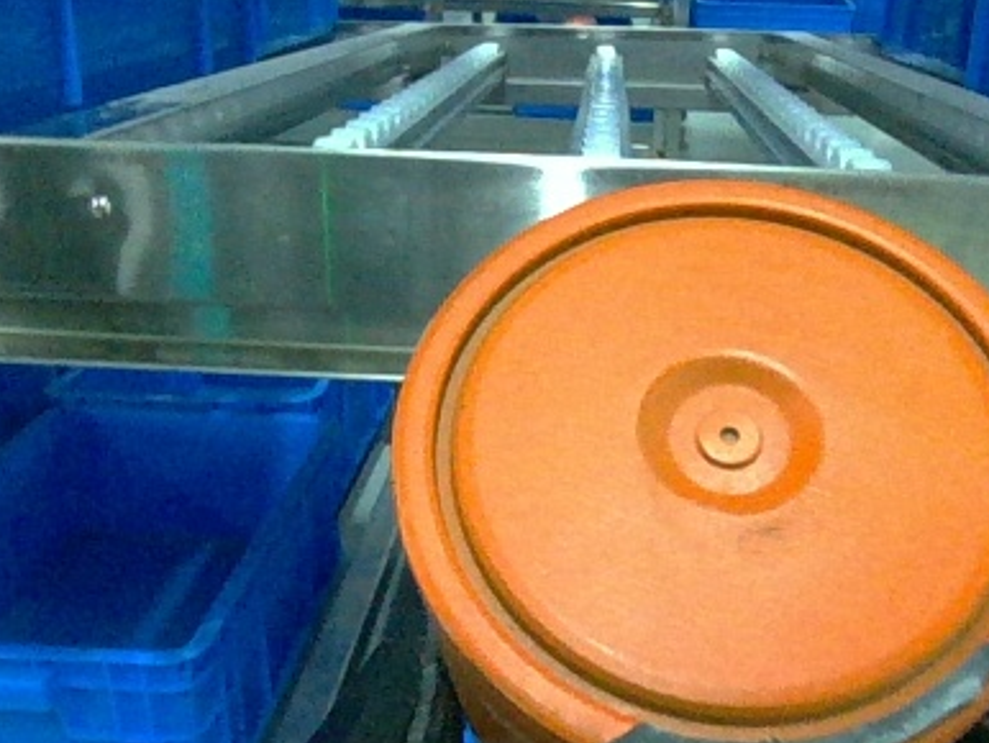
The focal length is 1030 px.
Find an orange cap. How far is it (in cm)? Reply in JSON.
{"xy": [741, 462], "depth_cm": 6.7}
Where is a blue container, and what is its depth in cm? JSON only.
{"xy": [16, 698], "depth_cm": 71.4}
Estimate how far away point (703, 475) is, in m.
0.067
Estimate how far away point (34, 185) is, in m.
0.414
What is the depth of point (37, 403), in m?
1.334
